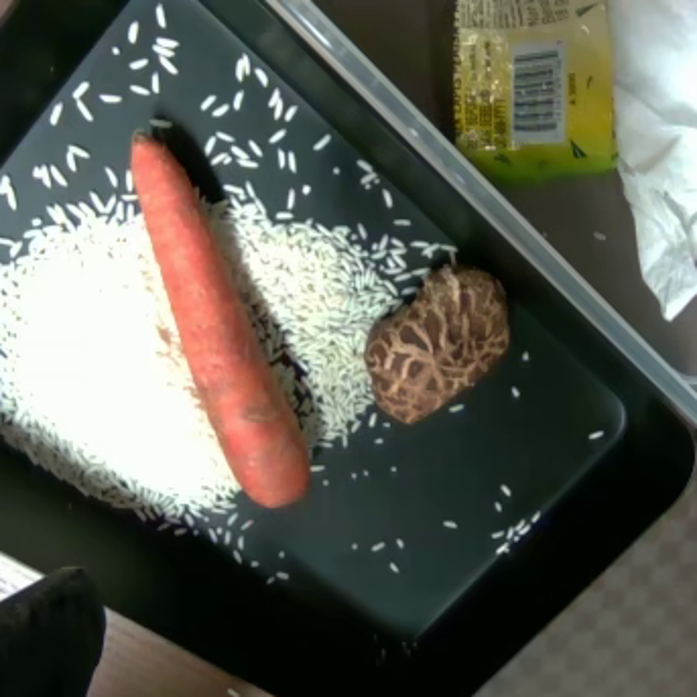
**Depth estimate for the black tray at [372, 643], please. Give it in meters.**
~0.309 meters

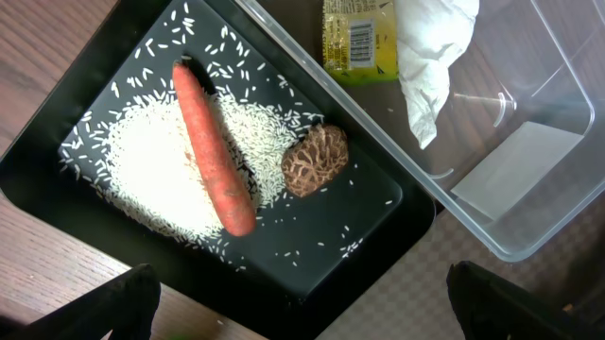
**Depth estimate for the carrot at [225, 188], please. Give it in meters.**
~0.227 meters

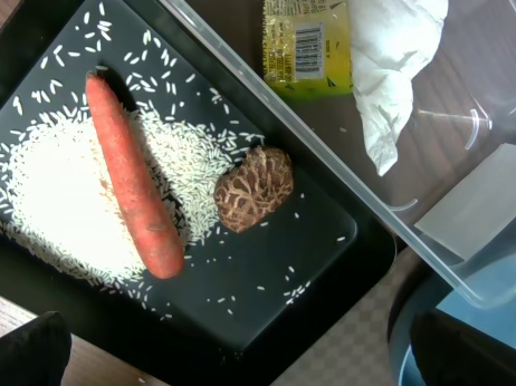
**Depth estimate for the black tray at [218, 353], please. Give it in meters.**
~0.309 meters

